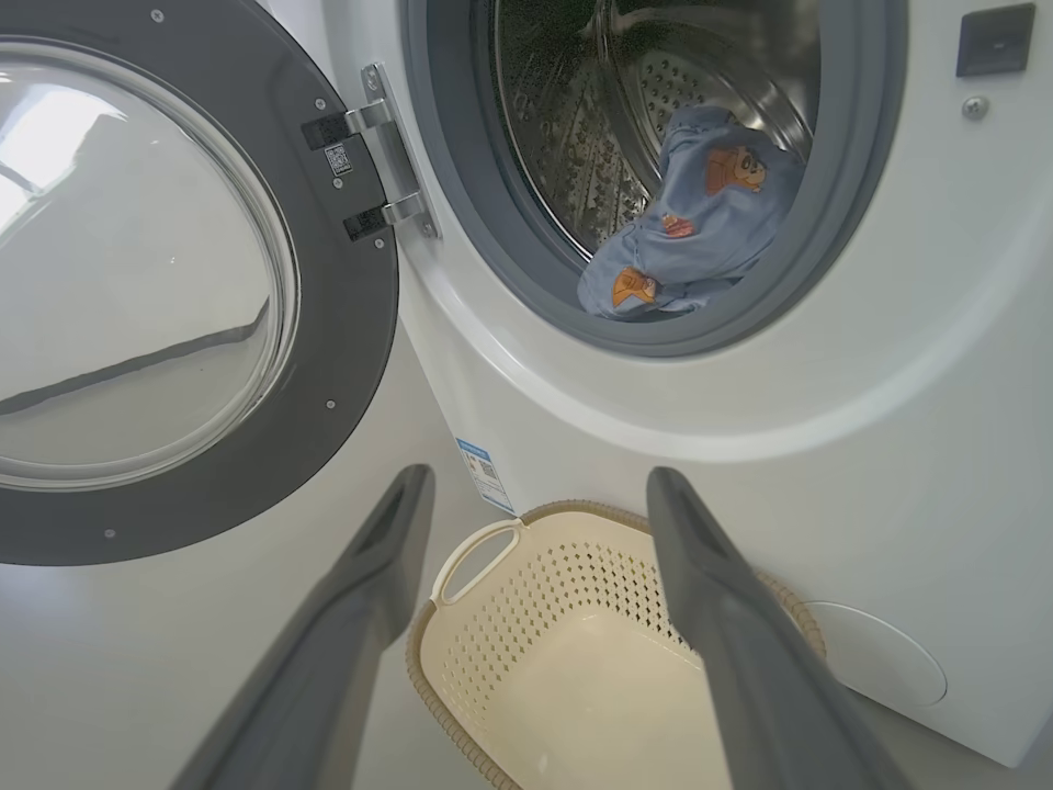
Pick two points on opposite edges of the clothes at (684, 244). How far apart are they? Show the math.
Actual span ≈ 14.5 cm
Edge pixels: (644, 315), (750, 129)
Apparent span = √((750 − 644)² + (315 − 129)²) = 214 px
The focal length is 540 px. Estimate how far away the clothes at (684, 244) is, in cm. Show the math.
Distance from the camera = focal length × actual span / apparent span = 540 × 14.5 / 214 = 36.6 cm
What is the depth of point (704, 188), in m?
0.359
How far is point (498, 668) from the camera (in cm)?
54.2
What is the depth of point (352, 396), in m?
0.504
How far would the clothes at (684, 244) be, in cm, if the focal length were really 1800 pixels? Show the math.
Distance from the camera = focal length × actual span / apparent span = 1800 × 14.5 / 214 = 122.0 cm
